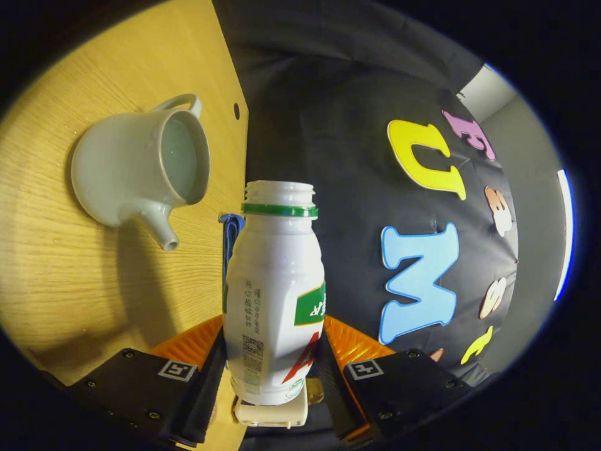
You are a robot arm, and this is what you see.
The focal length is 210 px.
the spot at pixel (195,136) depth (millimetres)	99
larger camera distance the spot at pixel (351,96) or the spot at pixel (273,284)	spot at pixel (351,96)
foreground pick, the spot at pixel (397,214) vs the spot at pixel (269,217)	spot at pixel (269,217)
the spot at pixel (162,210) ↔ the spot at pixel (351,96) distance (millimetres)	681
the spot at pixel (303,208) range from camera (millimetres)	90
